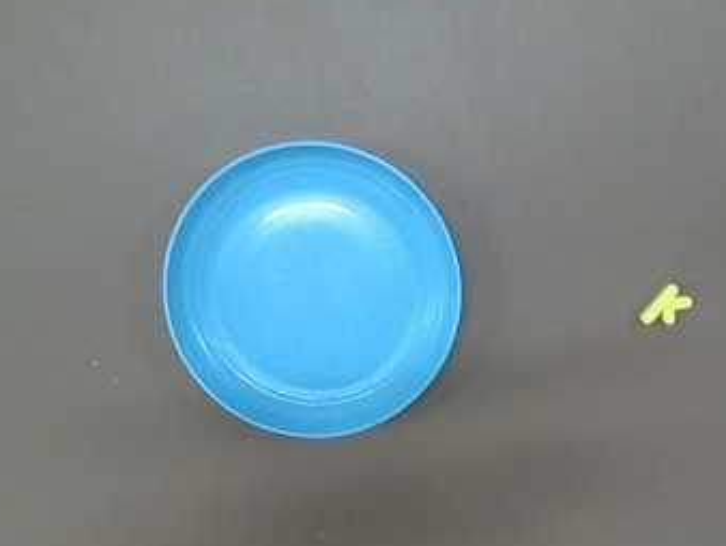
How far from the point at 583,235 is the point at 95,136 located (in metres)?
0.34

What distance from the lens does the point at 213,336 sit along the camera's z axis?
0.57 metres

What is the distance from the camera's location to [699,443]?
0.58 meters

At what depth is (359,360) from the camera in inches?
22.67

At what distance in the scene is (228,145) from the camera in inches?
22.63

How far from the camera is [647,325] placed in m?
0.57

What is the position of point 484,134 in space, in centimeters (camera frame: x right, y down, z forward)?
(8.2, -9.2, 56.7)

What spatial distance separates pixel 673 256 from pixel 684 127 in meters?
0.09

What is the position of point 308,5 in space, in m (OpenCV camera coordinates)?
(-0.034, -0.172, 0.564)

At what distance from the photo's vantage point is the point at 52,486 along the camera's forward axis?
60.2cm

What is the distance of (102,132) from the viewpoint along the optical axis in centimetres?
57.7

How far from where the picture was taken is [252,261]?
1.881ft

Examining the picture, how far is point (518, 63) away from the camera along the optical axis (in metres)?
0.56

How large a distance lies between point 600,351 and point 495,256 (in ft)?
0.33

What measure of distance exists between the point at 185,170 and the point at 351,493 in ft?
0.83

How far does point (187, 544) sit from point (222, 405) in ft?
0.39

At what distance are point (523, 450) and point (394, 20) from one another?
1.007 feet

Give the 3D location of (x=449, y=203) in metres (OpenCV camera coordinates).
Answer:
(0.060, -0.047, 0.572)
